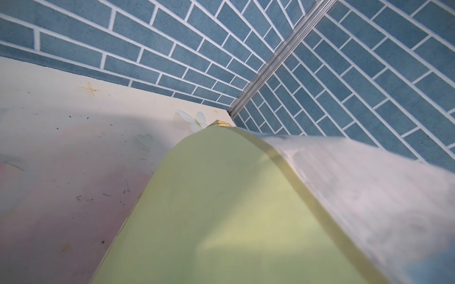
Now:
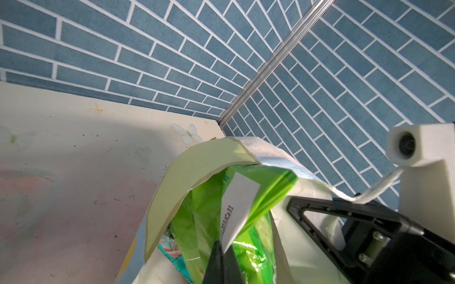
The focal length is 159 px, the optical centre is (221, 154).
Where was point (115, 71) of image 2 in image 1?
[110, 44]
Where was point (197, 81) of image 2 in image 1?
[206, 61]
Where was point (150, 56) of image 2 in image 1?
[151, 25]
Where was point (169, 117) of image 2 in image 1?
[175, 102]
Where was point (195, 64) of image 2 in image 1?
[204, 39]
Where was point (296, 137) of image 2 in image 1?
[321, 126]
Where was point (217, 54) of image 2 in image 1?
[230, 27]
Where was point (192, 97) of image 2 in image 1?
[201, 82]
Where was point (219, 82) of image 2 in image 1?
[231, 64]
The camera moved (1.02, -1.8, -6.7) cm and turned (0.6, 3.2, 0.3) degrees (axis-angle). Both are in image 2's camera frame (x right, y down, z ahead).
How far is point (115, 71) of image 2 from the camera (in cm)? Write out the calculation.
In image 1: (110, 44)
Lens distortion: small, but non-square pixels can throw off triangulation
Depth by eye ≈ 36.9 cm
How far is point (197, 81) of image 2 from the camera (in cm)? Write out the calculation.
In image 1: (206, 61)
Lens distortion: small, but non-square pixels can throw off triangulation
Depth by eye ≈ 52.3 cm
